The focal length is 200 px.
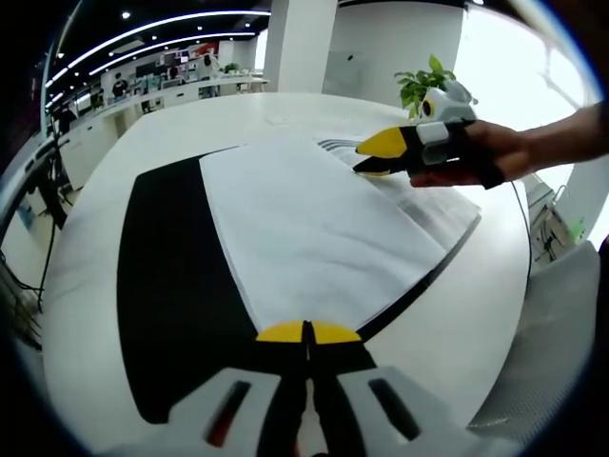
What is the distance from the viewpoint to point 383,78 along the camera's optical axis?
206.2 centimetres

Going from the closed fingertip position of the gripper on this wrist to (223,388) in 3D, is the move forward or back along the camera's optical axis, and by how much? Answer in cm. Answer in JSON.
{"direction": "back", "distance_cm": 7.0}

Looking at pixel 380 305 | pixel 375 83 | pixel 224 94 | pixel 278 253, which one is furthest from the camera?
pixel 224 94

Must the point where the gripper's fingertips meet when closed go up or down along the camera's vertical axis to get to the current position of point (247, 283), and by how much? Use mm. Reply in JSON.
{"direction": "up", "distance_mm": 20}

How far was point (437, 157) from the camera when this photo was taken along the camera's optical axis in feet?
0.562

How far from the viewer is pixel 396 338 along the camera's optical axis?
0.119 metres

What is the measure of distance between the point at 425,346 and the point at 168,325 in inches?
7.42

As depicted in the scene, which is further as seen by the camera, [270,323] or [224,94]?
[224,94]

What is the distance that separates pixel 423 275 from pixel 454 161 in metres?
0.137

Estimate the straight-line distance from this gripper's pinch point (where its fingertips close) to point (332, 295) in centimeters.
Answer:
2.8

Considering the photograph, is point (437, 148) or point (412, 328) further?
point (437, 148)

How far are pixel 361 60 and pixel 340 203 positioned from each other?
10.805 ft

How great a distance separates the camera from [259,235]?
0.170 metres

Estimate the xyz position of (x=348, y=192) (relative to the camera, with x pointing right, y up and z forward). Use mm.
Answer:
(48, 42, 225)

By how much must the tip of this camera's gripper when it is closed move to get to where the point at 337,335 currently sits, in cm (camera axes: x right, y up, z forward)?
(1.1, 0.6, -2.8)

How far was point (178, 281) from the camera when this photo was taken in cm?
12.8

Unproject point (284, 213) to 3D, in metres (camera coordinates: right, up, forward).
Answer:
(-0.021, 0.015, 0.191)

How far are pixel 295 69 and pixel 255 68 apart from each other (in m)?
4.108

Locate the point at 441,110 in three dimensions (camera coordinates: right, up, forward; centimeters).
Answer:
(16.4, 14.4, 17.2)

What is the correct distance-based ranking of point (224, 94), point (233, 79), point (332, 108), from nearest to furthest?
point (332, 108) → point (233, 79) → point (224, 94)

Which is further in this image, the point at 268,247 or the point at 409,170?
the point at 409,170

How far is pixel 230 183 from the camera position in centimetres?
22.1

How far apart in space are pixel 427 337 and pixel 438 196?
0.215 m

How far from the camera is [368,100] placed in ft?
8.029

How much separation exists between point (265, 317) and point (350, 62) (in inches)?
139.75

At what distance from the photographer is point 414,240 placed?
0.596ft

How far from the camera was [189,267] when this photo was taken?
139mm
